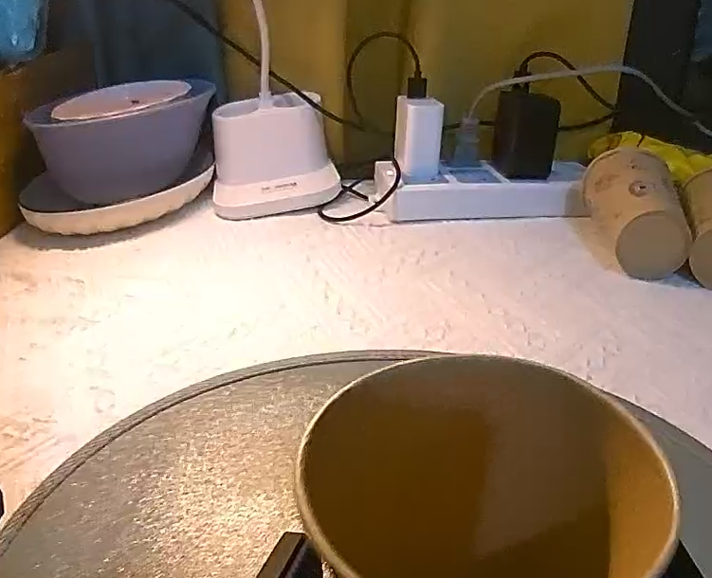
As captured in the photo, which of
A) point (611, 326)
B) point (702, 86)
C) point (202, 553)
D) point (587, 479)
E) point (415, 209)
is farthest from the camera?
point (702, 86)

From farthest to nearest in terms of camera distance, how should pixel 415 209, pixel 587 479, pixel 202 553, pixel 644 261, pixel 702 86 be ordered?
pixel 702 86 → pixel 415 209 → pixel 644 261 → pixel 202 553 → pixel 587 479

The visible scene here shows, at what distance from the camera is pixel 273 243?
40.1 centimetres

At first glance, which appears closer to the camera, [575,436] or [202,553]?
[575,436]

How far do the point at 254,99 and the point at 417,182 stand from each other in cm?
16.4

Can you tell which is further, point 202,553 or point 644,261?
point 644,261

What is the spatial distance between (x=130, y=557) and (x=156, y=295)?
189mm

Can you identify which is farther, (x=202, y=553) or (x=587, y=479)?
(x=202, y=553)

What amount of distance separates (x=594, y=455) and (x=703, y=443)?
0.140m

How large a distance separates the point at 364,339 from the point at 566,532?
0.181 meters

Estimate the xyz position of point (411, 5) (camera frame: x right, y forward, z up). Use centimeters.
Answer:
(3.4, 43.5, 23.2)

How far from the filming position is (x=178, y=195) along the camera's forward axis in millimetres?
434

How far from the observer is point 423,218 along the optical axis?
42.9 centimetres

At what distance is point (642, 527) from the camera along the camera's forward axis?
0.097 m

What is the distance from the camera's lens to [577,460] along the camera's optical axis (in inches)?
4.76

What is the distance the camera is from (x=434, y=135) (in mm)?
425

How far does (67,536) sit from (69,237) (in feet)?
0.965

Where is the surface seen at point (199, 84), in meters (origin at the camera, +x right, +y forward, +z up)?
(-0.141, 0.476, 0.178)

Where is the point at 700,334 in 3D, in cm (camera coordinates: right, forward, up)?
(19.6, 29.3, -2.1)

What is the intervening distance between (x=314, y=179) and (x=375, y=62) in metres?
0.110

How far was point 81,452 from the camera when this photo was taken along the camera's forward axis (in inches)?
8.88

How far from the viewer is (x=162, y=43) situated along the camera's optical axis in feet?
1.609

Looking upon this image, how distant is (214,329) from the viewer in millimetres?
308
